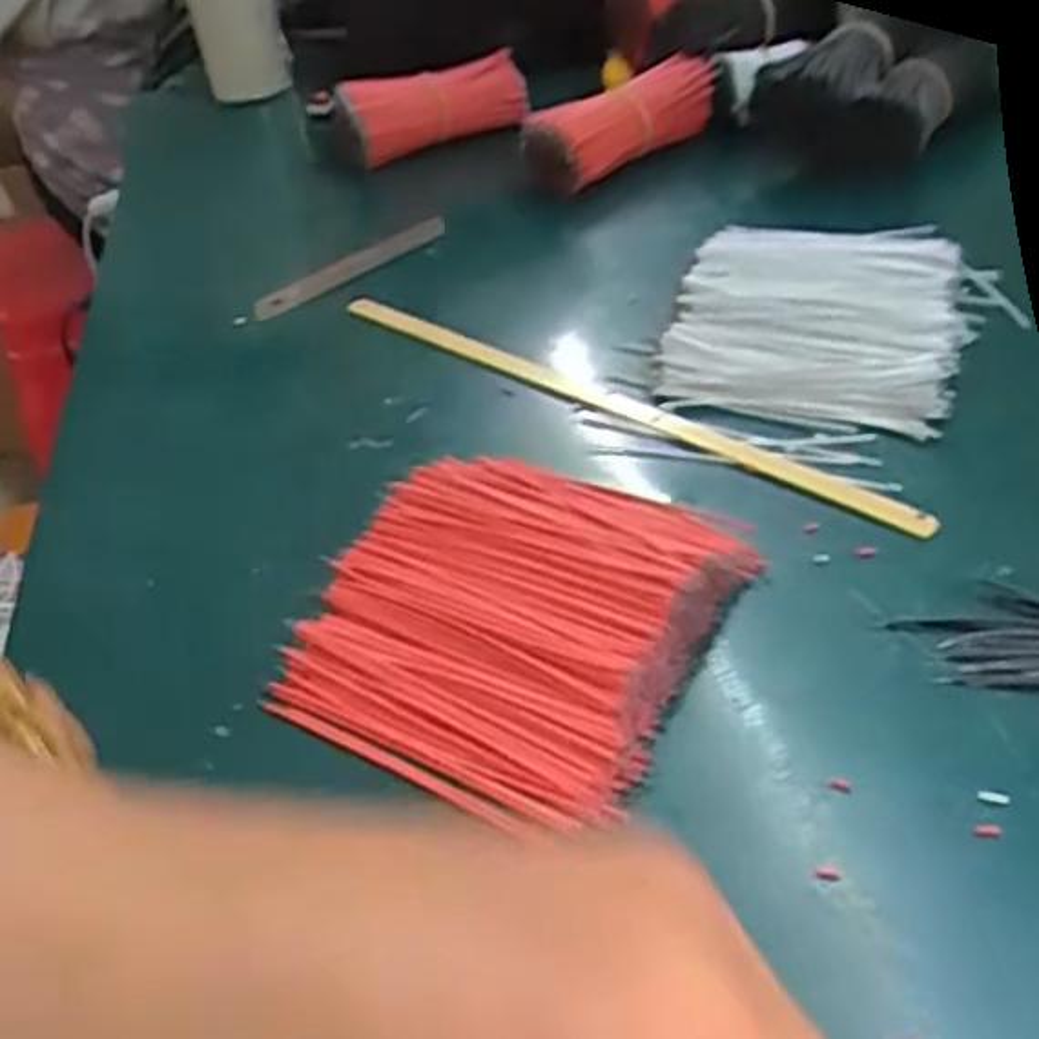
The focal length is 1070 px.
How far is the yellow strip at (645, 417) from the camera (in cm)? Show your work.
Edge pixels: (353, 303), (937, 532)
Actual span ≈ 19.9 cm
Span in pixels = √((937 − 353)² + (532 − 303)²) = 627 px
Depth = focal length × actual span / span in pixels = 1070 × 19.9 / 627 = 34.0 cm
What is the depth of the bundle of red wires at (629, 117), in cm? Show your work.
Edge pixels: (526, 163), (713, 88)
Actual span ≈ 9.1 cm
Span in pixels = √((713 − 526)² + (163 − 88)²) = 201 px
Depth = focal length × actual span / span in pixels = 1070 × 9.1 / 201 = 48.4 cm
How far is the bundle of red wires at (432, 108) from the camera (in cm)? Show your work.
Edge pixels: (344, 131), (524, 79)
Actual span ≈ 9.3 cm
Span in pixels = √((524 − 344)² + (131 − 79)²) = 187 px
Depth = focal length × actual span / span in pixels = 1070 × 9.3 / 187 = 53.2 cm
